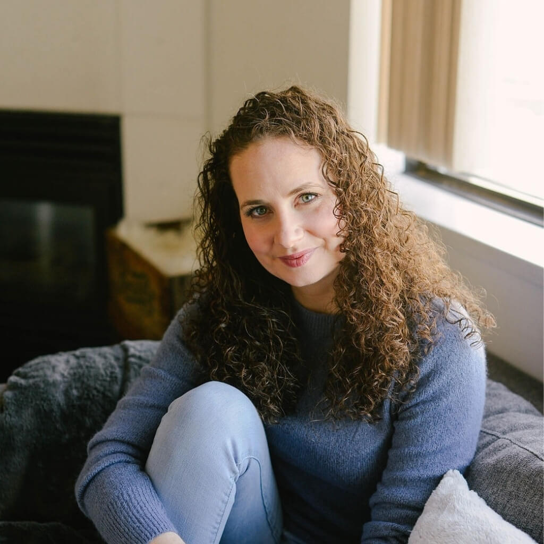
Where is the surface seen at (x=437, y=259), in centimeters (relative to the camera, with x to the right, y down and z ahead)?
(30, -2, 131)

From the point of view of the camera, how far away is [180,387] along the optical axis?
1.34 m

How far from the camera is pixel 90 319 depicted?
3066 mm

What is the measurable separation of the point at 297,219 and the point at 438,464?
0.44 metres

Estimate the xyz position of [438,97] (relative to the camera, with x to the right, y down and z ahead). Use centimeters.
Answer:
(40, -42, 177)

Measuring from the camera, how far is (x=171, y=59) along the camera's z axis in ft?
8.98

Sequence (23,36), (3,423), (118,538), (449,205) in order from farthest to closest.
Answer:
(23,36), (449,205), (3,423), (118,538)

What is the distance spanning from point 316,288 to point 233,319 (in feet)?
0.55

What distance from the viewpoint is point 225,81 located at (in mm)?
2594

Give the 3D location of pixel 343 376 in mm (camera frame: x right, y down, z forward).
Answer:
(120, 175, 1217)

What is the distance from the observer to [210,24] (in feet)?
8.82

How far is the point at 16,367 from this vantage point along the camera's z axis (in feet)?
9.92

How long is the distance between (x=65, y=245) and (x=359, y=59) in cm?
168

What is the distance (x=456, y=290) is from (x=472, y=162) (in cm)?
55

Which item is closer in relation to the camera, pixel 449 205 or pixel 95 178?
pixel 449 205

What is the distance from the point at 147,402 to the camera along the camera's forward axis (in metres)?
1.31

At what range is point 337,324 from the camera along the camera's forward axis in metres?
1.27

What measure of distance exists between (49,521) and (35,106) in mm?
1861

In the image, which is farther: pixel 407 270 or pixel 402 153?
pixel 402 153

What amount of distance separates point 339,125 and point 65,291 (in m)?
2.20

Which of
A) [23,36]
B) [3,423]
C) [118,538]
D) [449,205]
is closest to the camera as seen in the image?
[118,538]

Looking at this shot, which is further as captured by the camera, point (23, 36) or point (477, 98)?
point (23, 36)

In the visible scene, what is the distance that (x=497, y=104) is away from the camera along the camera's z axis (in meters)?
1.67
